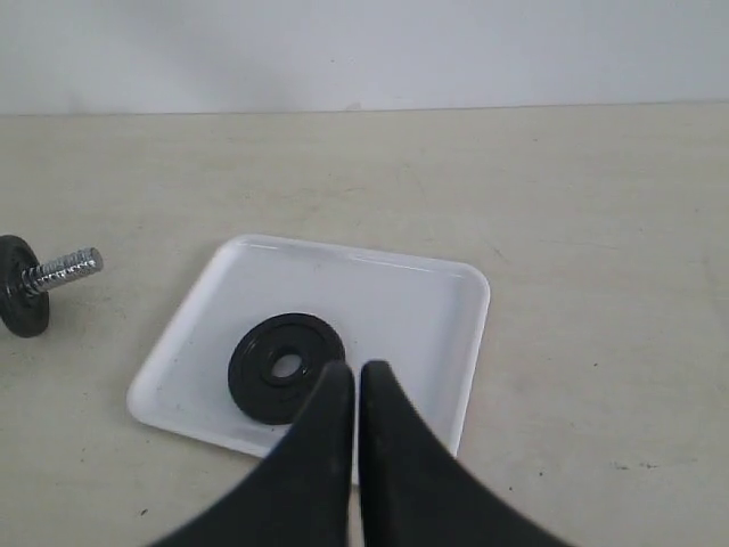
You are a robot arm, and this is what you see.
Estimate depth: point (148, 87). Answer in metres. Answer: ~0.730 m.
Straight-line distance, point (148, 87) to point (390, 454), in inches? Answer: ~29.4 in.
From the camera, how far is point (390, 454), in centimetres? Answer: ~8.0 cm.
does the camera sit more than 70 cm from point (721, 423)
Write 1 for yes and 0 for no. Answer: 0
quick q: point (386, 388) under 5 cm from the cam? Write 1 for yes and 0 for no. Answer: 0
